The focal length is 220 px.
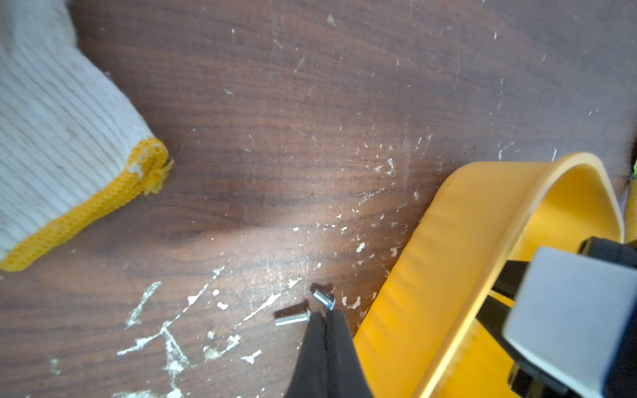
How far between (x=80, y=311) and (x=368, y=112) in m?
0.175

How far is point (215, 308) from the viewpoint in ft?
0.416

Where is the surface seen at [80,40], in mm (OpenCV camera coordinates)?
(-91, -56, 85)

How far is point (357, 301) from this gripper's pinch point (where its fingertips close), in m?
0.080

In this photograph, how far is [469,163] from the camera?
6.50 inches

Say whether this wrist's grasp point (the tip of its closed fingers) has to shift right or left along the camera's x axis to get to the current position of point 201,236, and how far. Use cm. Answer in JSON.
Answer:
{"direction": "left", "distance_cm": 6.2}

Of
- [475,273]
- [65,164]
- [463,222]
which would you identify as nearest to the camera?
[65,164]

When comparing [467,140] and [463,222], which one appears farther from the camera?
[467,140]

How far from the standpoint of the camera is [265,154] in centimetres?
12.0

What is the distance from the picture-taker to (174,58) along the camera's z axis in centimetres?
9.7

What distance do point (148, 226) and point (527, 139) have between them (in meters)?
0.296

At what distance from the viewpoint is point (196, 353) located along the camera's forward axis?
0.421 feet

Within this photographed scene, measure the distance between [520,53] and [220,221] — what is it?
0.824ft

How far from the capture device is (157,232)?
0.355 ft

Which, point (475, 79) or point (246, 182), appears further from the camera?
point (475, 79)

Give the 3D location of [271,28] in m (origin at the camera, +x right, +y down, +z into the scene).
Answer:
(-0.024, -0.076, 0.108)

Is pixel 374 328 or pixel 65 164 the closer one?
pixel 65 164

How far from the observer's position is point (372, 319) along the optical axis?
162mm

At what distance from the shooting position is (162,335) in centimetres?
11.9

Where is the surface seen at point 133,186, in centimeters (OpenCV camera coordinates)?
(-7.6, -0.4, 9.1)

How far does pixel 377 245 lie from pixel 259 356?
0.343ft

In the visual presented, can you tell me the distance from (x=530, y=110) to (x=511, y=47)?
6.0 cm

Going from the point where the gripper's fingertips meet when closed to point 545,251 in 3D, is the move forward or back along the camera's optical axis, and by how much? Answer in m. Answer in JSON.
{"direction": "back", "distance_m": 0.028}

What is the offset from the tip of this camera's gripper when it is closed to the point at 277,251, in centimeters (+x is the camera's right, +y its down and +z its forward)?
(-2.6, -1.9, 3.9)

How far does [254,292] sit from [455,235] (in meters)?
0.125

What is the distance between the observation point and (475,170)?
5.88 inches

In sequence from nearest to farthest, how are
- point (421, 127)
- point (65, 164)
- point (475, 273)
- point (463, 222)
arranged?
point (65, 164), point (475, 273), point (463, 222), point (421, 127)
